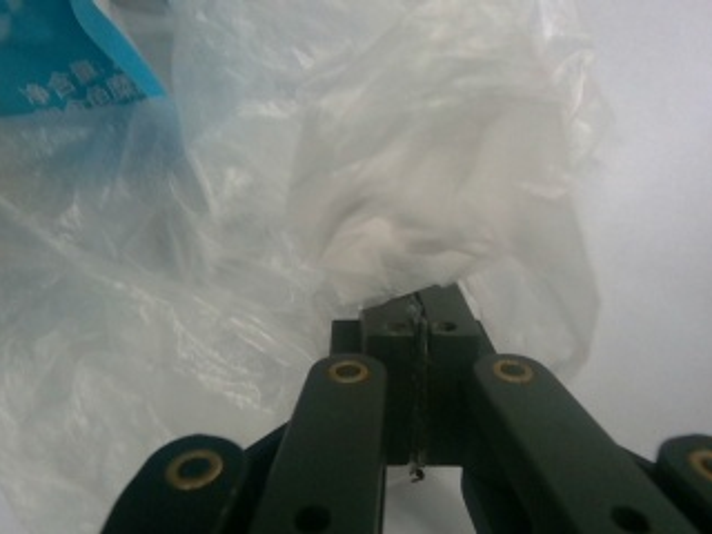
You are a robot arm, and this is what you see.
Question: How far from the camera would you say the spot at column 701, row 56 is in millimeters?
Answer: Depth: 153 mm.

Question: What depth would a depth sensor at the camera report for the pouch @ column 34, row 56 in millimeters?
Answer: 104 mm or so.

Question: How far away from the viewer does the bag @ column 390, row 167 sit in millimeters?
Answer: Estimated at 120 mm.

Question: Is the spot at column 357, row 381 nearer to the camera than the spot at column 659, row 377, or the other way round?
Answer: The spot at column 357, row 381 is closer to the camera.

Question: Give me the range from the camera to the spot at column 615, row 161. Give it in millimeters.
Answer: That's 134 mm.

